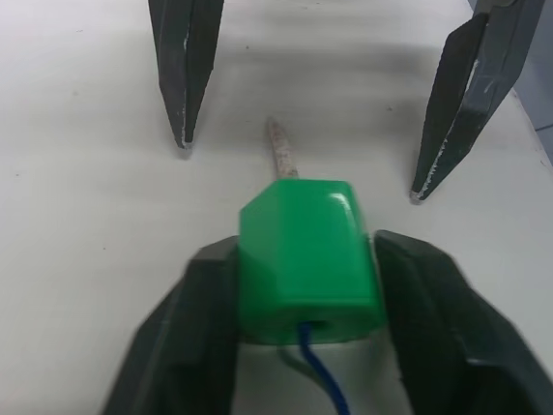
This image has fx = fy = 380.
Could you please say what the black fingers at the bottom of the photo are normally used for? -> Gripping and holding objects
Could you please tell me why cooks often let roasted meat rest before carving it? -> Resting helps the meat keep more of its juices when it is cut.
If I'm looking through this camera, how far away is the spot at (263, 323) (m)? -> 0.079 meters
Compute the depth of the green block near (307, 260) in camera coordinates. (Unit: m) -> 0.078 meters
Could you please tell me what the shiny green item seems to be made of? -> Painted wood or plastic
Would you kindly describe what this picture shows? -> Black gripper fingers hold a green block with a blue string coming out of a hole in it, above a white surface, with two more pointed black fingertips near the top.
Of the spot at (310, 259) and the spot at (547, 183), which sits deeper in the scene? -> the spot at (547, 183)
